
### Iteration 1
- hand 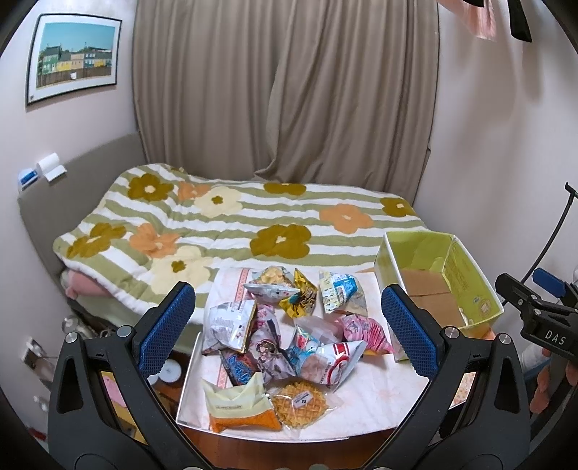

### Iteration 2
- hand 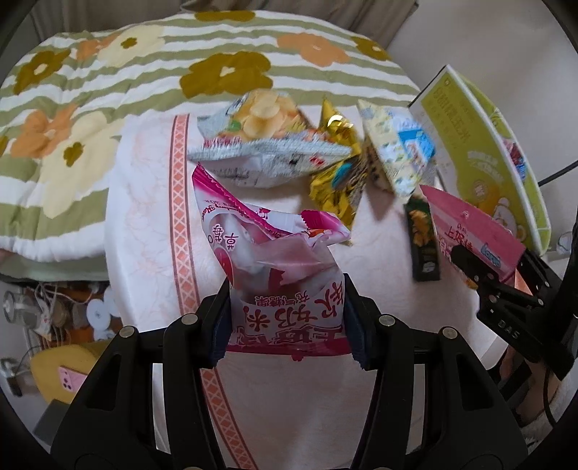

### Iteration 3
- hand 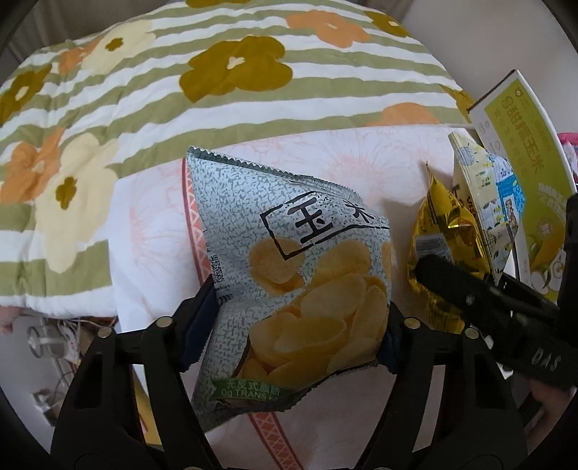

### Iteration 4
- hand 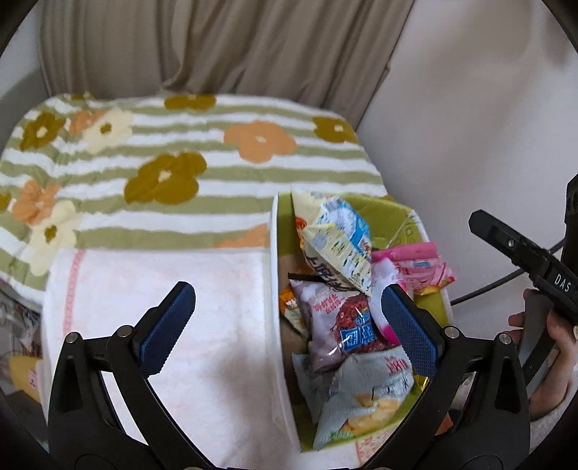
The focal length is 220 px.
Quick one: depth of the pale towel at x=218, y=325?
Looks like 295mm.
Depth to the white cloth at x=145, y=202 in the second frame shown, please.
I'd estimate 168mm.
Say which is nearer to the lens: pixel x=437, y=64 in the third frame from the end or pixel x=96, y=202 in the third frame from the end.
Pixel x=96, y=202 in the third frame from the end.
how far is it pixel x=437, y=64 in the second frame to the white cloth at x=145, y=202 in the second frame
I'd say 1345mm.
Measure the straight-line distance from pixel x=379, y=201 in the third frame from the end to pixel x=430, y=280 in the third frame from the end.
roughly 113mm
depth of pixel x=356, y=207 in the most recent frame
Maybe 346mm.
